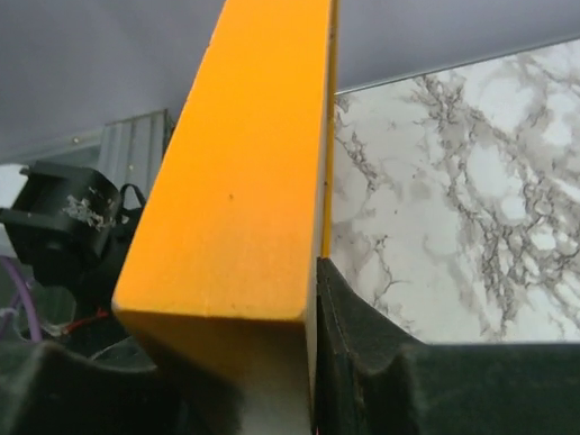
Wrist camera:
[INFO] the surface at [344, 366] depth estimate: 6.3 centimetres
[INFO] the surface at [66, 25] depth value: 53.8 centimetres
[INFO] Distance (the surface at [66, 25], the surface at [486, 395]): 63.4 centimetres
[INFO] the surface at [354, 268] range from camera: 42.4 centimetres
